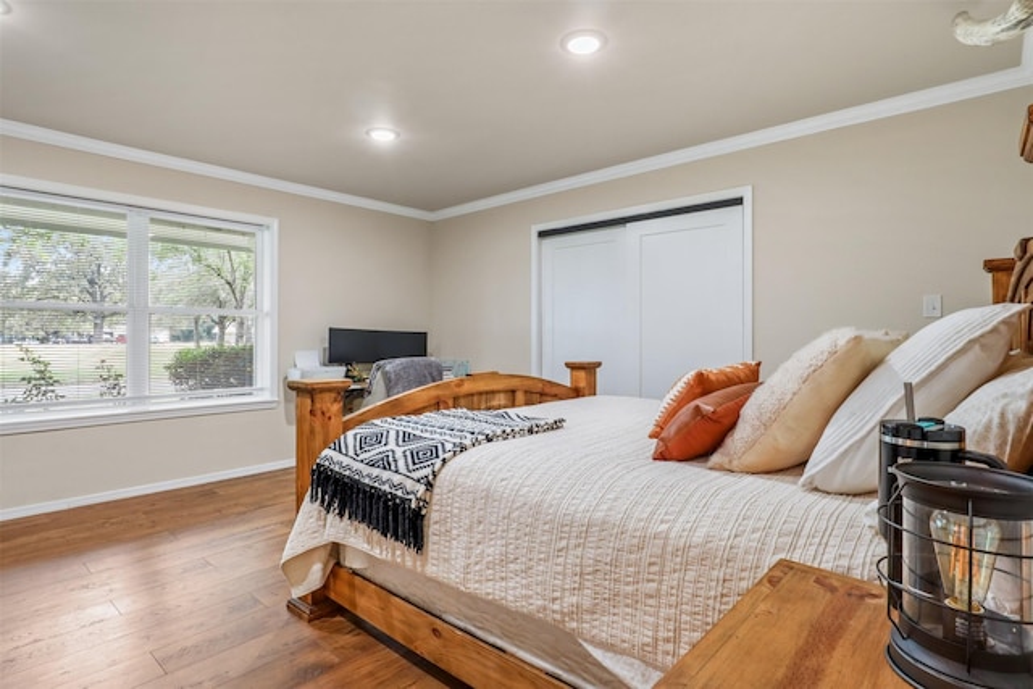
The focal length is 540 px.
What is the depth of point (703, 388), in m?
1.94
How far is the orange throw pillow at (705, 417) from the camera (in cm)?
163.9
